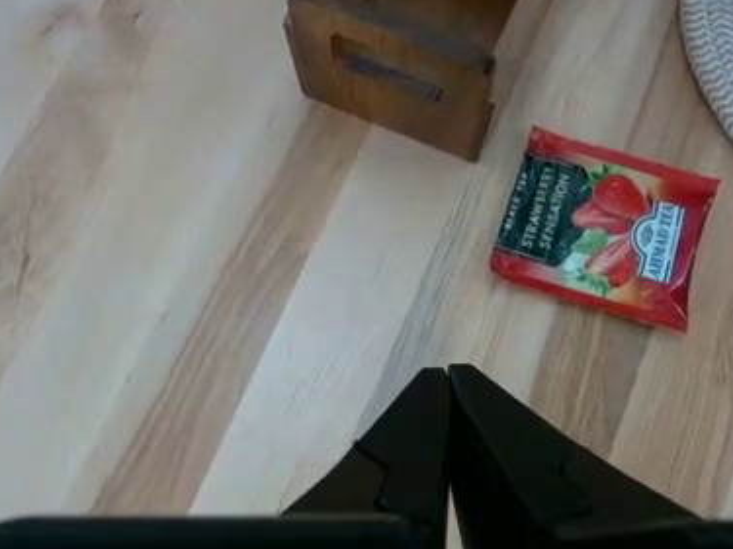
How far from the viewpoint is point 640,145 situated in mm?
251

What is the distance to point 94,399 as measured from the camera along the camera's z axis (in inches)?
9.42

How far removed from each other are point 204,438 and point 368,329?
72 mm

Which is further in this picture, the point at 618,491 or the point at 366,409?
the point at 366,409

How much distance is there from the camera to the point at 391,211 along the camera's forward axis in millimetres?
250

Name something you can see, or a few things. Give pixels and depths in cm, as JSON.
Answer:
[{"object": "counter", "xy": [116, 321], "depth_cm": 24.6}]

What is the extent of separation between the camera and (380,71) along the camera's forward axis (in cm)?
22.2

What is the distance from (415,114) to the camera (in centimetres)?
23.8

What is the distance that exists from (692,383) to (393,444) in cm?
19.2

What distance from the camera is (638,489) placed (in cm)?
6.3

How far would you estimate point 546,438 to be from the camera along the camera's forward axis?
75 millimetres

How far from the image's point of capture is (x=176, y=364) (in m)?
0.241

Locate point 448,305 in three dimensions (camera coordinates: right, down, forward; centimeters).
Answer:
(3.1, 1.2, 23.9)

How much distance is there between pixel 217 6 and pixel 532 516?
271mm

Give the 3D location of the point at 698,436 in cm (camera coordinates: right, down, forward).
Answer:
(12.0, 5.9, 22.2)

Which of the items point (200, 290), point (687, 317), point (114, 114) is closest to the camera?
point (687, 317)

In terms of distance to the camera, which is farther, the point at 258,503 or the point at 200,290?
the point at 200,290

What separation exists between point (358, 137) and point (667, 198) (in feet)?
0.404
